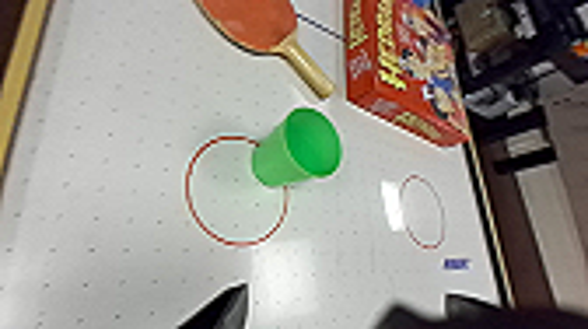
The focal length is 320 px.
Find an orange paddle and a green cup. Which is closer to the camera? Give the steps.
Orange paddle: at (257, 22), depth ~ 42.9 cm
Green cup: at (288, 162), depth ~ 30.8 cm
Comparison: 30.8 < 42.9
Answer: green cup
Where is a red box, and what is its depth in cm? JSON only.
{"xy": [404, 85], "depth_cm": 52.7}
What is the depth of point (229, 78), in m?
0.392
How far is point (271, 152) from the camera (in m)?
0.326
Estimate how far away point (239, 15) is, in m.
0.415
